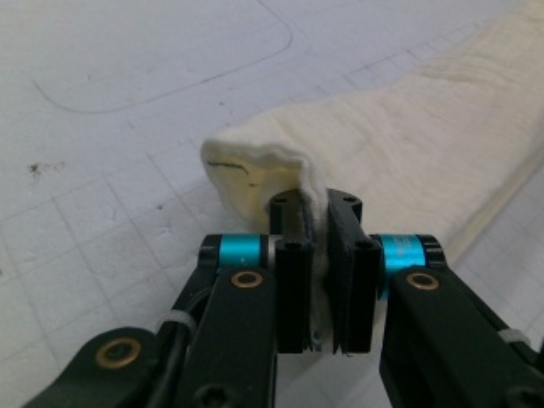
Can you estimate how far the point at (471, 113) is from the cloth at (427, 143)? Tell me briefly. roughly 3.5 cm
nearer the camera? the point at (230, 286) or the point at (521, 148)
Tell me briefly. The point at (230, 286).
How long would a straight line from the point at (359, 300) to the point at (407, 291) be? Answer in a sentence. It's about 1.3 cm.
